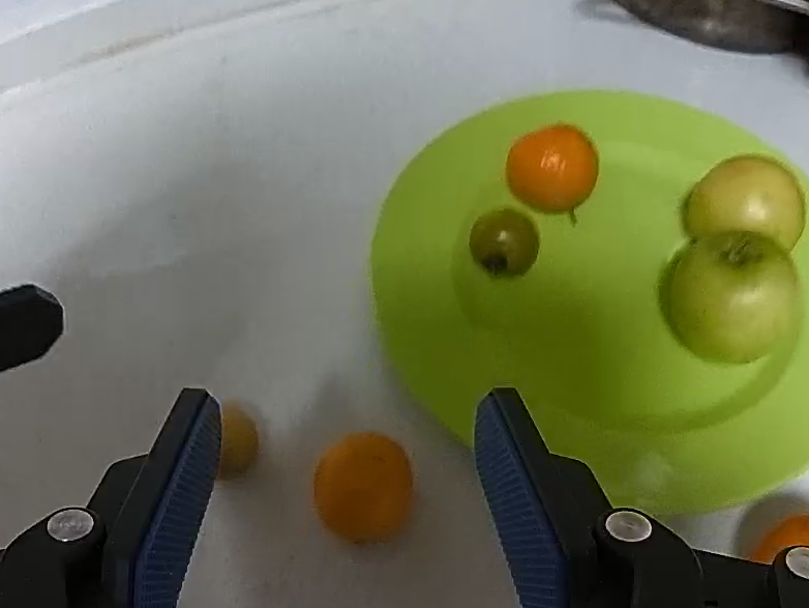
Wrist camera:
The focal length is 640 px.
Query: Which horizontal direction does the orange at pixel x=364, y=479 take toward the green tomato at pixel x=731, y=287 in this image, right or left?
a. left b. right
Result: b.
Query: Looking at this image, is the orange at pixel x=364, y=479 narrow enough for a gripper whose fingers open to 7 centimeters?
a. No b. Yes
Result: b.
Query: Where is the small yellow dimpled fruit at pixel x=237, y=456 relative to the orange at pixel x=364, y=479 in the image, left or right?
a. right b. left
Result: b.
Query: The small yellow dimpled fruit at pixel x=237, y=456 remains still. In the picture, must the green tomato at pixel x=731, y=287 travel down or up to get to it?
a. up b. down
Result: b.
